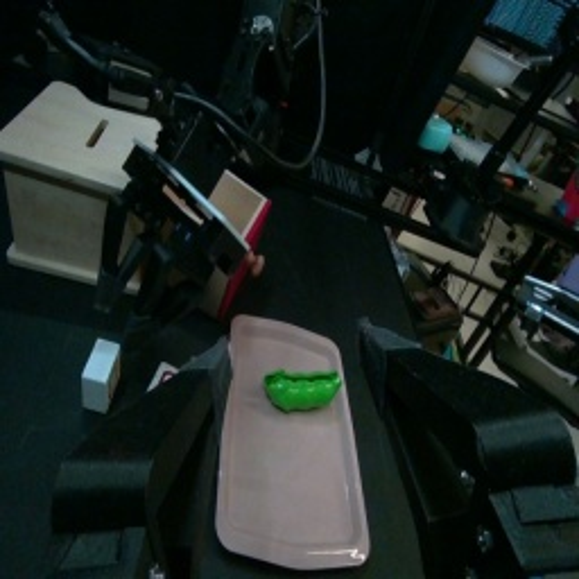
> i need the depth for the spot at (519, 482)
2.8 inches
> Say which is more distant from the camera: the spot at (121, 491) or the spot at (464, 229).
the spot at (464, 229)
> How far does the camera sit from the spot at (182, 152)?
11.3 inches
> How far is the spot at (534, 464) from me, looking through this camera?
2.8 inches
